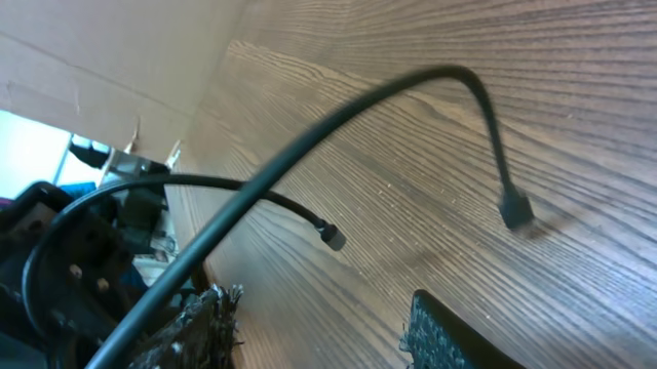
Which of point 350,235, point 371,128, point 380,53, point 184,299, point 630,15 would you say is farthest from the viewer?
point 184,299

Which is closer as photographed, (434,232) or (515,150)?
(515,150)

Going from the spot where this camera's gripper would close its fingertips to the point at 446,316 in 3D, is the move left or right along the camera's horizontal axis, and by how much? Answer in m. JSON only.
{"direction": "right", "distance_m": 0.027}

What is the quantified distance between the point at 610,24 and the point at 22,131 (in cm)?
388.9

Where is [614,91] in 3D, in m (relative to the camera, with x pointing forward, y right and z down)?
(0.188, 0.164, -0.052)

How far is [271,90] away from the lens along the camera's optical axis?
54.6 centimetres

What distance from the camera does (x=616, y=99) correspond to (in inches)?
7.32

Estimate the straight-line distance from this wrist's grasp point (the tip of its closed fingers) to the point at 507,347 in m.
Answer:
0.155

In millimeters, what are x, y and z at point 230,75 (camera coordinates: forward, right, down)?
(742, -213, -240)

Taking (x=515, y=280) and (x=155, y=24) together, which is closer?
(x=515, y=280)

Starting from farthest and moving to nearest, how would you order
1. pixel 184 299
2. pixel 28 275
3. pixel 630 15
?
pixel 184 299 → pixel 630 15 → pixel 28 275

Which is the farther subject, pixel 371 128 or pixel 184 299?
pixel 184 299

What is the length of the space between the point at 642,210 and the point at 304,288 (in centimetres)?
26.9

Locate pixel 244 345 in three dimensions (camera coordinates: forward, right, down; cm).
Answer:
(39.1, -9.6, 19.3)

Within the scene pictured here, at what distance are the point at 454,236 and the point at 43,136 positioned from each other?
3.806 meters

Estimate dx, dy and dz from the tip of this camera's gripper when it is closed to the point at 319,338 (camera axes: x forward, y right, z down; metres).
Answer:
(0.209, -0.005, 0.108)

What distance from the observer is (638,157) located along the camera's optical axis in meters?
0.172

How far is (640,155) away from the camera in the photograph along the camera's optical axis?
0.562ft

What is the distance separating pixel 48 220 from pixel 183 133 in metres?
0.755

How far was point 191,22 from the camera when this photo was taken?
30.89 inches

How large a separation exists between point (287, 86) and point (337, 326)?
351 millimetres

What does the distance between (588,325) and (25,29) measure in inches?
37.16

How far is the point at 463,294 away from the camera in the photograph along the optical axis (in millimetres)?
219

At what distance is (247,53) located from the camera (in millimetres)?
693

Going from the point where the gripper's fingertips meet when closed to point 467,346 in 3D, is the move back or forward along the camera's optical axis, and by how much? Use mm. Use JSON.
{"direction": "back", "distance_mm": 33}

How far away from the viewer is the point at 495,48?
25.4 cm

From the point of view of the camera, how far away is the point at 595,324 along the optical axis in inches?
6.51
